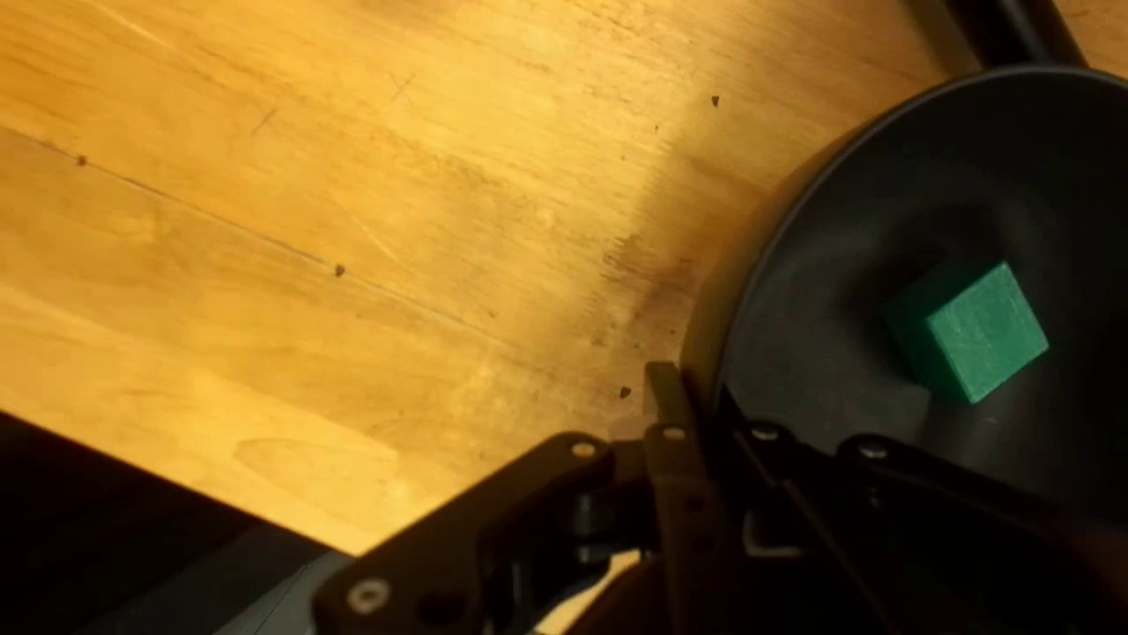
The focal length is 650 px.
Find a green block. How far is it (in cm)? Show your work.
Location: (961, 320)
Opposite edges: (933, 269), (998, 385)
Span in the image = √((998 − 933)² + (385 − 269)²) = 133 px
Real span ≈ 4.1 cm
Distance from the camera = focal length × real span ÷ span in the image = 650 × 4.1 ÷ 133 = 20.0 cm
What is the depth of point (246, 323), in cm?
33.2
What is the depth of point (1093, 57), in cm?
27.2
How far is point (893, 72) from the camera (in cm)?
27.8
